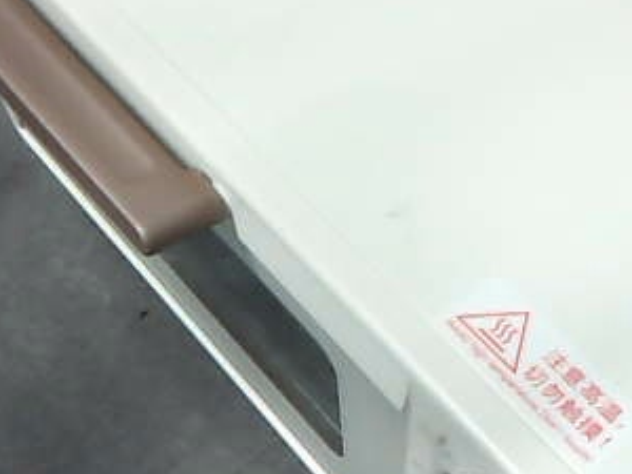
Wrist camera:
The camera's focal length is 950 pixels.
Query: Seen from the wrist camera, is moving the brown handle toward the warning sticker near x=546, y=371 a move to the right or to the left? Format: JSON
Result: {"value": "right"}
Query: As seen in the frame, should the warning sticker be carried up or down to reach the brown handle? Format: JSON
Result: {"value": "up"}
